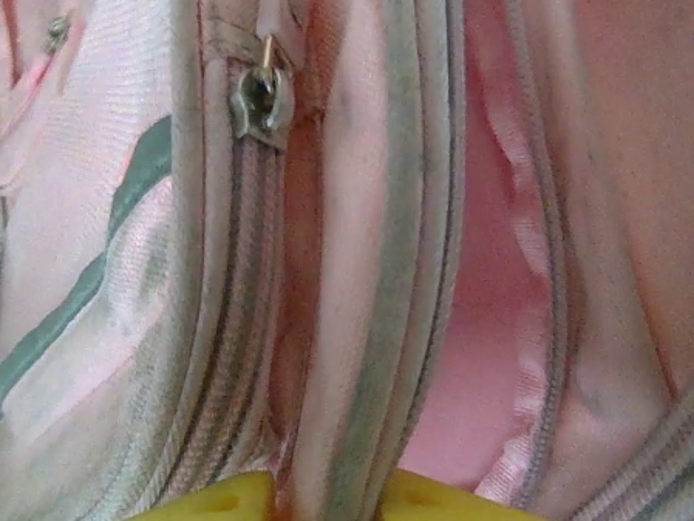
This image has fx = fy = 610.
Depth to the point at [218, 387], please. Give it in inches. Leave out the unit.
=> 3.6
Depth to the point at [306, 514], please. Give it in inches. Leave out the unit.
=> 3.1
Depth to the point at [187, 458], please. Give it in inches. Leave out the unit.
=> 3.7
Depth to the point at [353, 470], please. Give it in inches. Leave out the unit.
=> 3.1
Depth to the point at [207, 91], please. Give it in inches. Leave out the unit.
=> 3.4
